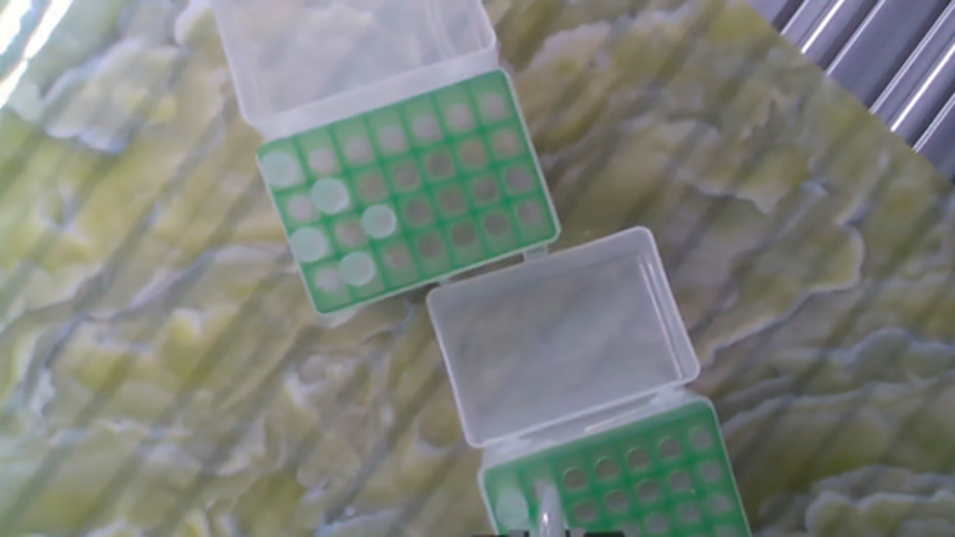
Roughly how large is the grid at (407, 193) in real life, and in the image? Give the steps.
True size ≈ 12.0 cm
Opposite edges: (287, 232), (533, 153)
Apparent size = sqrt((533 - 287)^2 + (232 - 153)^2) = 258 px
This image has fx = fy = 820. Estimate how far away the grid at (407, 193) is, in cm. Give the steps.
Depth = focal length * true size / apparent size = 820 * 12.0 / 258 = 38.1 cm
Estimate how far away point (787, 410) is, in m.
0.556
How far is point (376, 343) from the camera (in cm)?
52.5
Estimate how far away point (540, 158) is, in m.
0.523
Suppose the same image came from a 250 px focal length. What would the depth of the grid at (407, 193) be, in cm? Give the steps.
Depth = focal length * true size / apparent size = 250 * 12.0 / 258 = 11.6 cm
